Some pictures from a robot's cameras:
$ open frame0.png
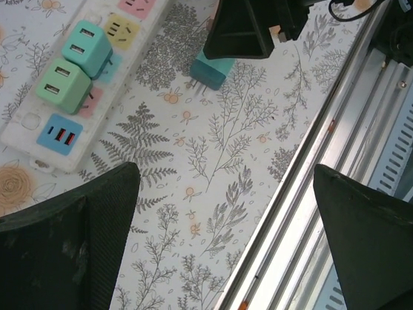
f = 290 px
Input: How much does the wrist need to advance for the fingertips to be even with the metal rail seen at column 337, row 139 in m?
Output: I'd say 0.154 meters.
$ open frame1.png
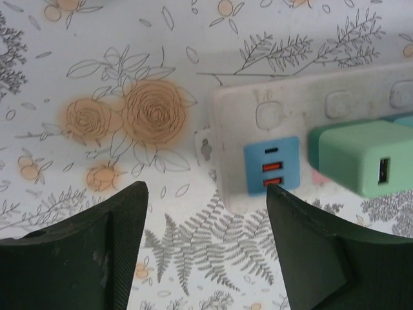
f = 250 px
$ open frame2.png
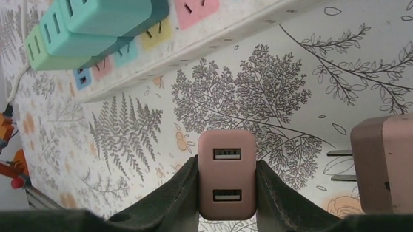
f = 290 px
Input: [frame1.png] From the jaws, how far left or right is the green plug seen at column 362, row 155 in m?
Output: 0.068 meters right, roughly.
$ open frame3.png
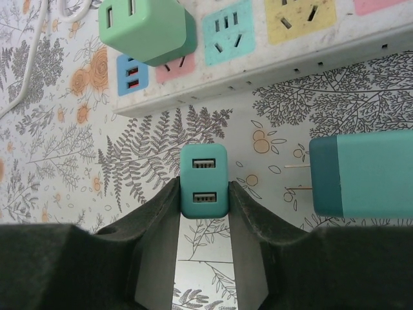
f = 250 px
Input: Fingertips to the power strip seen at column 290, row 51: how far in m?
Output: 0.088 meters from the fingertips.
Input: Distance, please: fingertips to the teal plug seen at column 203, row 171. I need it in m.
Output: 0.018 meters from the fingertips.
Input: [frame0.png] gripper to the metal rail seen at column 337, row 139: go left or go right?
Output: Right, judging by the image.
